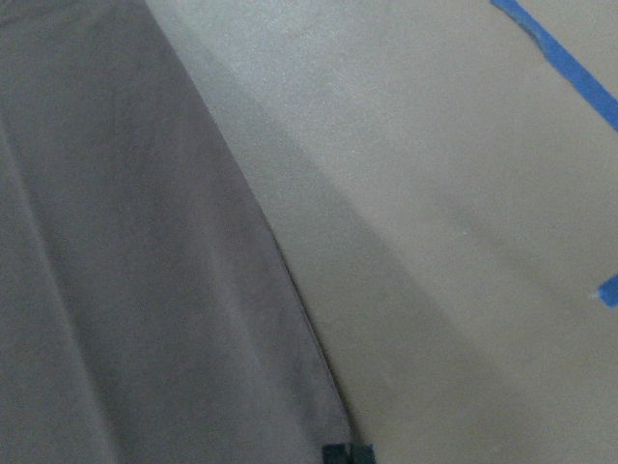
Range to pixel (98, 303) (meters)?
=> 0.228 meters.
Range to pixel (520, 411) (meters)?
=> 0.184 meters.
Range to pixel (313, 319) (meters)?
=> 0.208 meters.
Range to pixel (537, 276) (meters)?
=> 0.194 meters.
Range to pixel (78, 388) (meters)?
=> 0.217 meters.
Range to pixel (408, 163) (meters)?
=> 0.216 meters.
